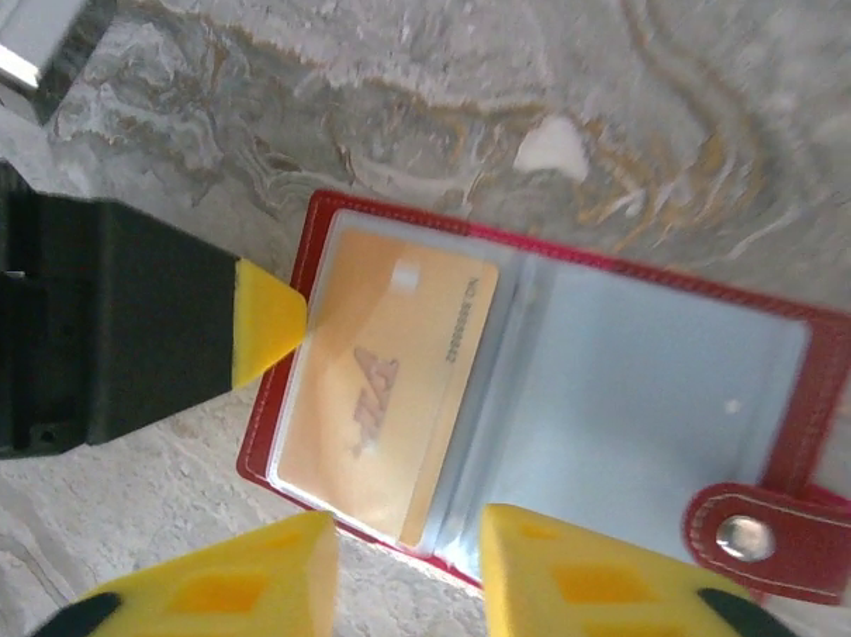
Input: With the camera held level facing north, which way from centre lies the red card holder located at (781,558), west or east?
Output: east
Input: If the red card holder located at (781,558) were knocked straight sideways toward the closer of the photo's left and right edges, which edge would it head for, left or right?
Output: right
